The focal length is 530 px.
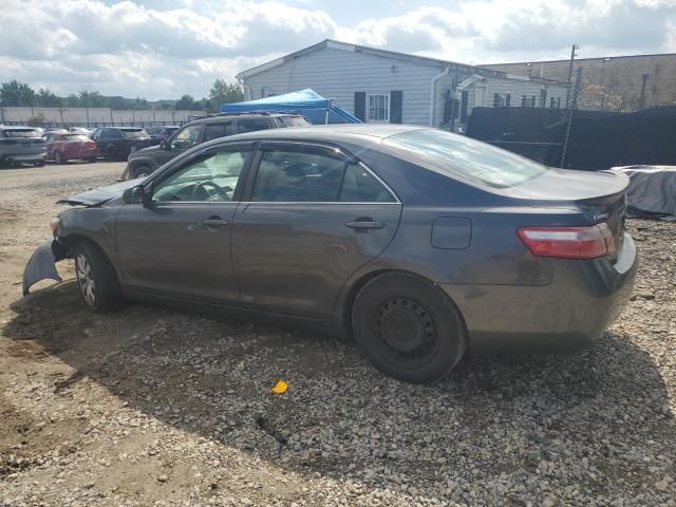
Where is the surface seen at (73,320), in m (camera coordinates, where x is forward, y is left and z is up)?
(4.67, 2.34, -0.59)

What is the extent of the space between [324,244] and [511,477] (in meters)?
1.68

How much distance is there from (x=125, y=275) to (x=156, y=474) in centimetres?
221

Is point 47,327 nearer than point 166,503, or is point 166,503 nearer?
point 166,503

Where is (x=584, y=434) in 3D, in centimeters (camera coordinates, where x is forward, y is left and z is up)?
(285, -133, -97)

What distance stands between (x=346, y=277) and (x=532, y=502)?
158cm

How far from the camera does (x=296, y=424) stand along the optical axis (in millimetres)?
3051

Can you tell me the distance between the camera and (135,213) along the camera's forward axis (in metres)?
4.29

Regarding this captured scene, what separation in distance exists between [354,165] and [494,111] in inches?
428

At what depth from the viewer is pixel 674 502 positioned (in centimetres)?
236

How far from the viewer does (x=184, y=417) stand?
10.3 feet

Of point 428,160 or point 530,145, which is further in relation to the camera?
point 530,145

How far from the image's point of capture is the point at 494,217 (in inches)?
114

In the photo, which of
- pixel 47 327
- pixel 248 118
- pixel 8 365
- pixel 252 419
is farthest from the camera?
pixel 248 118

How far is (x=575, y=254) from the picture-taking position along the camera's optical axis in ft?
9.05

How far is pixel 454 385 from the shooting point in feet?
11.0

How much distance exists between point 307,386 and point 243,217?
1.24 m

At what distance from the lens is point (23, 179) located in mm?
16656

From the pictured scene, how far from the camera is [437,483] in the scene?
8.38ft

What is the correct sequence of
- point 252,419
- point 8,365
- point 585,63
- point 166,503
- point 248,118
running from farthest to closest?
point 585,63
point 248,118
point 8,365
point 252,419
point 166,503

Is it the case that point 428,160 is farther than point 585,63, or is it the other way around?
point 585,63

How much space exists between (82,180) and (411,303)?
15.3 m

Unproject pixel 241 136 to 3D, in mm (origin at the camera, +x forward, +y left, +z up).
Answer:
(3967, 725, 876)
